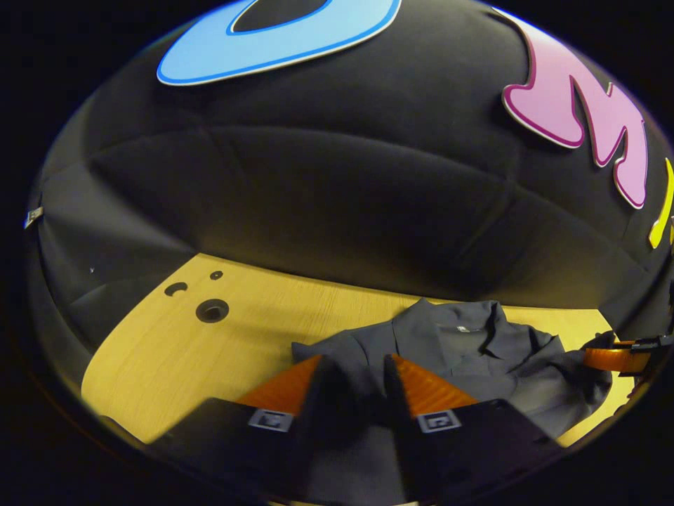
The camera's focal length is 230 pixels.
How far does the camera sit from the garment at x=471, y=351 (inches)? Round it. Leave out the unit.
10
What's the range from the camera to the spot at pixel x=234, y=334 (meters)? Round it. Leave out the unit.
0.26
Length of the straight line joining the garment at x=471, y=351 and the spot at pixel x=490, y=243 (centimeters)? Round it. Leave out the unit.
18
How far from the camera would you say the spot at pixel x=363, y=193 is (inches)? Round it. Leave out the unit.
9
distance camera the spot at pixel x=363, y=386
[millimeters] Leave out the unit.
204
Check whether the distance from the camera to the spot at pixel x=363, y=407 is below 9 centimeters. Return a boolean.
False
